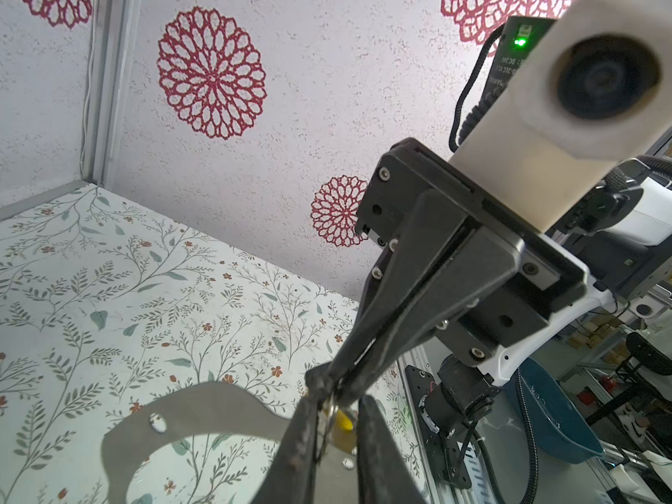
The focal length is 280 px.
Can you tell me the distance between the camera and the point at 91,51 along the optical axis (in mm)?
502

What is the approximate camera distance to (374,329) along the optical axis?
10.1cm

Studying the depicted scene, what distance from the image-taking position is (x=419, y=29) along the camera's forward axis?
1.708 feet

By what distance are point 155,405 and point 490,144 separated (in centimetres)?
40.8

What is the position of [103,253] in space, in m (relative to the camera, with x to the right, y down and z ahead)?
(-0.375, 0.002, 0.459)

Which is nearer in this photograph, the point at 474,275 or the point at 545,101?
the point at 545,101

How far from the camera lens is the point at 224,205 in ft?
2.206

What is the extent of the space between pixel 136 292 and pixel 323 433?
1.486 feet

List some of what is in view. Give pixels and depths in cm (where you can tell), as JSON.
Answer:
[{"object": "keyring", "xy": [201, 405]}, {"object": "yellow key", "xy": [344, 422]}, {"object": "green light", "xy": [521, 42], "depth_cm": 14.1}]

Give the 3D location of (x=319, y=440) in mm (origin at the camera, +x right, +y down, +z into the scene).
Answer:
(-6, 59, 95)

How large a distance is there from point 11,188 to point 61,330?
30.1 cm

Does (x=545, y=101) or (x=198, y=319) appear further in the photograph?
(x=198, y=319)

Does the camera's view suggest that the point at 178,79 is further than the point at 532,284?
Yes

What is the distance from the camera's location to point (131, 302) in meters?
0.418

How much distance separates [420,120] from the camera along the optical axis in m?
0.592

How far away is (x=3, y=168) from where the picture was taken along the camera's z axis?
441 mm

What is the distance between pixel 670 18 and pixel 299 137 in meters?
0.601

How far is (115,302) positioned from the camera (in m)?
0.404
